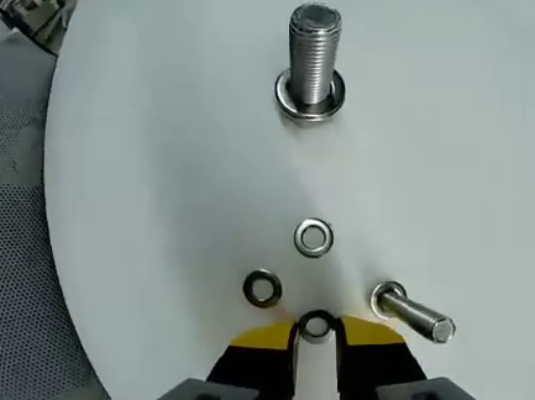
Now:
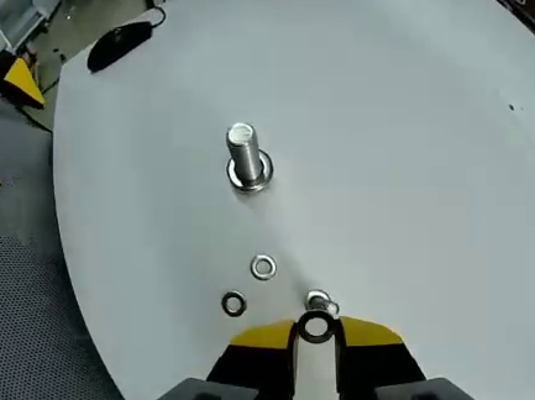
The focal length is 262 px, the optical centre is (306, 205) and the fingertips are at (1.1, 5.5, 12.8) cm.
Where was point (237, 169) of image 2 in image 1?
[293, 85]
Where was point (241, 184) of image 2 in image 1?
[295, 109]
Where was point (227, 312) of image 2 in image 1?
[252, 301]
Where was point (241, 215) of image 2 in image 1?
[289, 157]
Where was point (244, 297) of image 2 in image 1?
[278, 279]
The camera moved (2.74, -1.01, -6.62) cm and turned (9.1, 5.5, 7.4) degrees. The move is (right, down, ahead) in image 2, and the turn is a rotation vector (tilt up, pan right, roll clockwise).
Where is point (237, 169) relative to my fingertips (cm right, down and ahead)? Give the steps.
In image 1: (293, 85)
Lens distortion: too large to triangulate
Depth ≈ 18.4 cm
Right of the camera ≈ -5.0 cm
Down from the camera ≈ -2.6 cm
Offset = (right, down, depth) − fingertips = (-5.0, -2.6, 18.4) − (1.1, 5.5, 12.8) = (-6.1, -8.1, 5.6) cm
Would closing now pinch that exact spot? no
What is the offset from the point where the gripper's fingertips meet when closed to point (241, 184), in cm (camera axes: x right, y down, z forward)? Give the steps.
In image 1: (295, 109)
Lens distortion: too large to triangulate
Depth ≈ 19.8 cm
Right of the camera = (x − centre x) × depth / focal length = (241 − 306) × 19.8 / 262 = -4.9 cm
Down from the camera = (y − centre y) × depth / focal length = (184 − 205) × 19.8 / 262 = -1.6 cm
Offset = (right, down, depth) − fingertips = (-4.9, -1.6, 19.8) − (1.1, 5.5, 12.8) = (-6.0, -7.1, 7.0) cm
Would closing now pinch that exact spot? no
